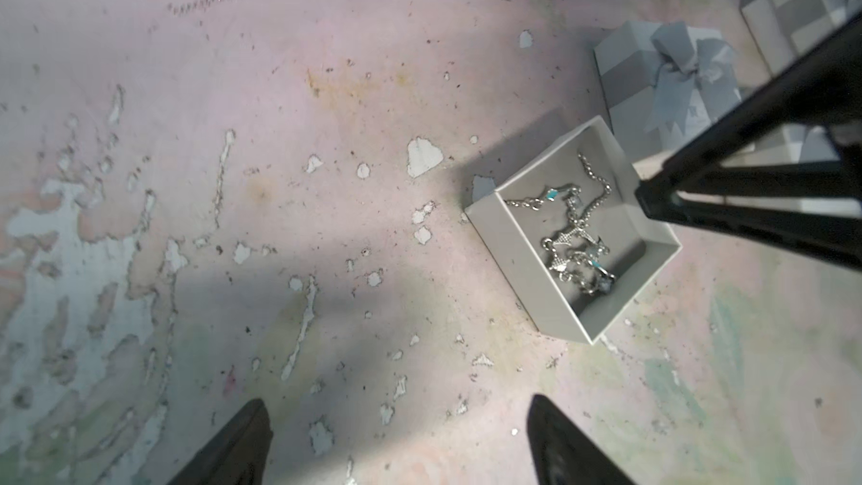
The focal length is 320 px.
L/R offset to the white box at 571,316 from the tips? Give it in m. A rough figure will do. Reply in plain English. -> It comes to 0.07 m to the right.
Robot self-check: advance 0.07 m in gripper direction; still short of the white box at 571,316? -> no
